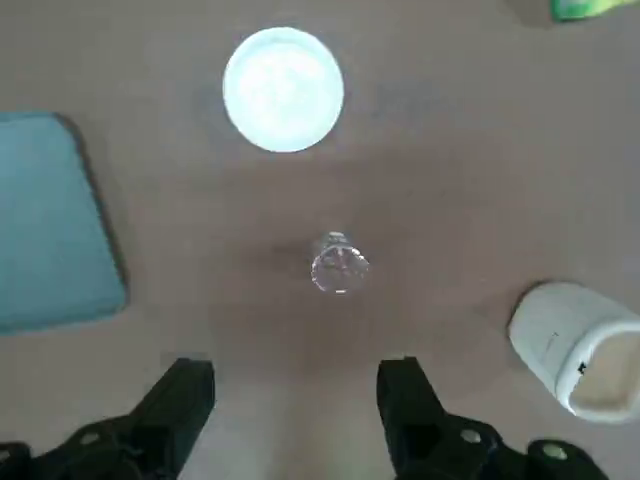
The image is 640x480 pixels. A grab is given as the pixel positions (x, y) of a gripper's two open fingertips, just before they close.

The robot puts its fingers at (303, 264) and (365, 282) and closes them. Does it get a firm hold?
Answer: Yes

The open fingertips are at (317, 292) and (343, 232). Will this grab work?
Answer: Yes

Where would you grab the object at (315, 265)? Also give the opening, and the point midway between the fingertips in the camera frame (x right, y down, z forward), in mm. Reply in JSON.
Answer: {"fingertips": [[305, 278], [371, 254]], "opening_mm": 90, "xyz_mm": [20, 29, 501]}

